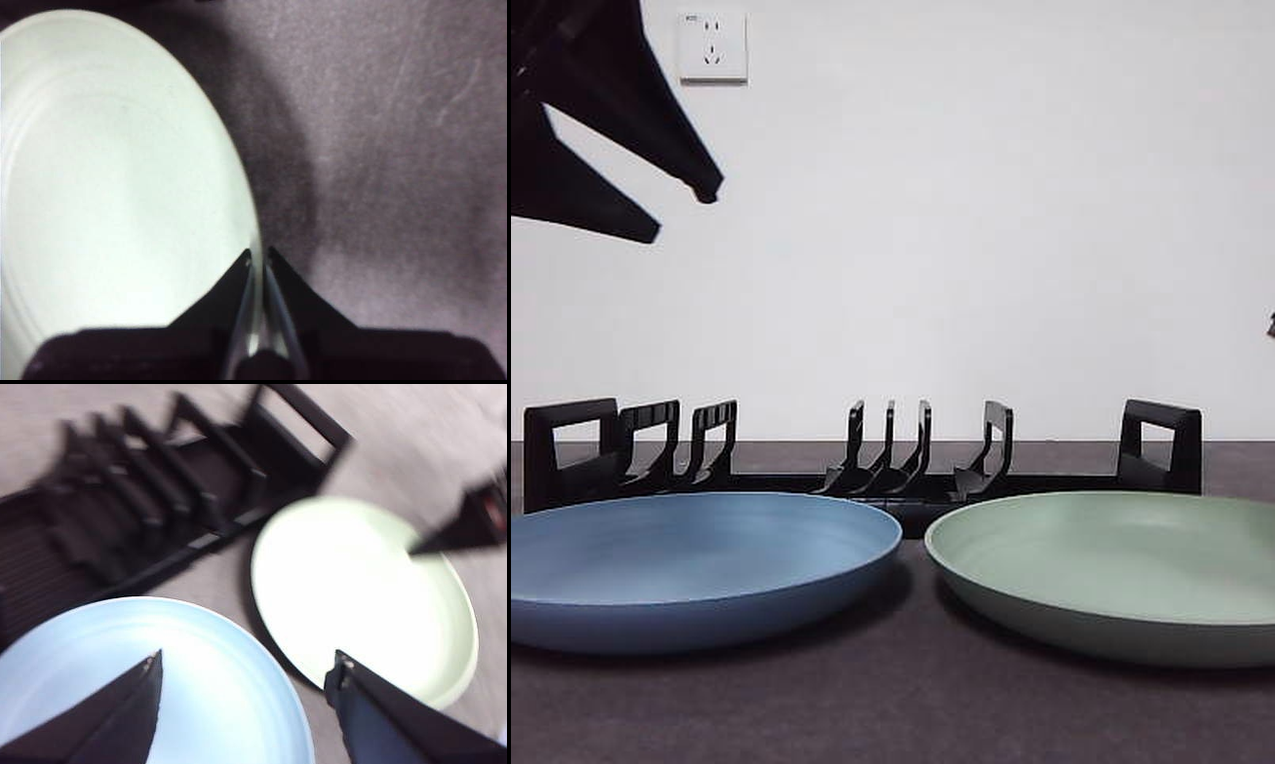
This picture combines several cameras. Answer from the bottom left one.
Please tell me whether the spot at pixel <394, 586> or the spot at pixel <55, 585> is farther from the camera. spot at pixel <394, 586>
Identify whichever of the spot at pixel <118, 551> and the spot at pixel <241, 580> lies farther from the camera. spot at pixel <241, 580>
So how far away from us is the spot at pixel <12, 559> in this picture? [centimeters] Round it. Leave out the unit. 31
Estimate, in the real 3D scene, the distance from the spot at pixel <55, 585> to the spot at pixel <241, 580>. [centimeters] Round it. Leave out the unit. 14
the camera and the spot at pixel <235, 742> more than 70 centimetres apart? no
